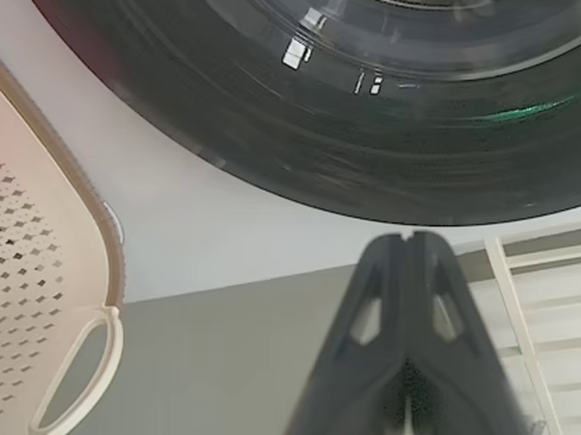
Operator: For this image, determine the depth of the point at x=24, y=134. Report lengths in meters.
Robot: ~0.546 meters.
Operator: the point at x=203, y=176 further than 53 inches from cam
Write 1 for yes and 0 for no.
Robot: 0
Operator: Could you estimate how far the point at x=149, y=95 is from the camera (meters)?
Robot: ~0.462 meters.
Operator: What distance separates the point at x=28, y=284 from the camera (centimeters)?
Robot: ~60.1 centimeters.
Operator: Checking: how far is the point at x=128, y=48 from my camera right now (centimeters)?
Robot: ~44.3 centimeters.
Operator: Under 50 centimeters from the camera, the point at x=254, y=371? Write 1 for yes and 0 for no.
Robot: 0
